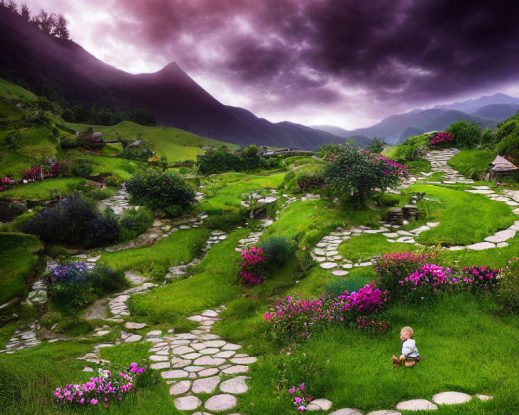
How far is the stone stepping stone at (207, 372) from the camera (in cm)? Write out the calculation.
Endpoints: (197, 374), (219, 370)
Real span ~ 31.2 cm
Span in the image = sqrt((219 - 197)**2 + (374 - 370)**2) = 22 px
Focal length ~ 270 px
Depth = focal length * real span / span in the image = 270 * 31.2 / 22 = 382.9 cm
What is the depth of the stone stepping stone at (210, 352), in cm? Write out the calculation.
Endpoints: (199, 351), (219, 350)
Real span ~ 34.3 cm
Span in the image = sqrt((219 - 199)**2 + (351 - 350)**2) = 20 px
Depth = focal length * real span / span in the image = 270 * 34.3 / 20 = 463.1 cm
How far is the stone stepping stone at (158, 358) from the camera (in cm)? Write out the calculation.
Endpoints: (148, 357), (168, 359)
Real span ~ 31.0 cm
Span in the image = sqrt((168 - 148)**2 + (359 - 357)**2) = 20 px
Depth = focal length * real span / span in the image = 270 * 31.0 / 20 = 418.5 cm
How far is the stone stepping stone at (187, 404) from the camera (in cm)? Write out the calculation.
Endpoints: (174, 404), (201, 401)
Real span ~ 31.1 cm
Span in the image = sqrt((201 - 174)**2 + (404 - 401)**2) = 27 px
Depth = focal length * real span / span in the image = 270 * 31.1 / 27 = 311.0 cm
